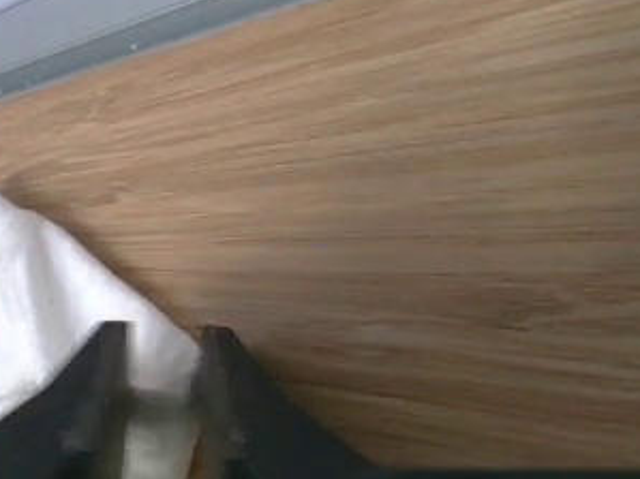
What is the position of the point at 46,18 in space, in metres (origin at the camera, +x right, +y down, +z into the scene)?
(-0.079, -0.065, 0.234)

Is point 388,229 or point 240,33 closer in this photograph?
point 388,229

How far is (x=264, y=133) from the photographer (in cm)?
15.0

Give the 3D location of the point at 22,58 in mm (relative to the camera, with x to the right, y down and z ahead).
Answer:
(-90, -55, 243)

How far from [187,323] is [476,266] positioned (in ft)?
0.20

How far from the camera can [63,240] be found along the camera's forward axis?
181 millimetres

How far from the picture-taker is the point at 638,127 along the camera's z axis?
10.7 cm

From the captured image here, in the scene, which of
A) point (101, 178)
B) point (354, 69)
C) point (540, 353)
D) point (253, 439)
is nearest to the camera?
point (253, 439)

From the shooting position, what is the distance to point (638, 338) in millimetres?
105

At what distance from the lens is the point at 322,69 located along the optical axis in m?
0.14

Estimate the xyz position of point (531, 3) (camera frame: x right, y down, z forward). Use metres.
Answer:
(0.028, -0.032, 0.118)

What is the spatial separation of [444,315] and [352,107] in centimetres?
3.7

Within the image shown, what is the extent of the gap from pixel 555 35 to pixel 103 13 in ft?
0.44

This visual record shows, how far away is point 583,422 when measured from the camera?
108 millimetres

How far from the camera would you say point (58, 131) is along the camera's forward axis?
19.9 centimetres

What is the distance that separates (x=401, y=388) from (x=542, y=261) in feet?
0.09

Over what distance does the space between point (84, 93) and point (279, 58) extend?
65 millimetres

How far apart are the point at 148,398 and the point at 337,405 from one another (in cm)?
3.9

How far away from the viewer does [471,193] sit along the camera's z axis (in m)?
0.12

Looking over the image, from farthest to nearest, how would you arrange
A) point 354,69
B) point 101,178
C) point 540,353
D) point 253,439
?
1. point 101,178
2. point 354,69
3. point 540,353
4. point 253,439

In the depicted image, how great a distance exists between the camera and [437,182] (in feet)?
0.41

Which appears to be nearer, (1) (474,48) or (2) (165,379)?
(1) (474,48)

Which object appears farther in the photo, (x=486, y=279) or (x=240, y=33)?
(x=240, y=33)
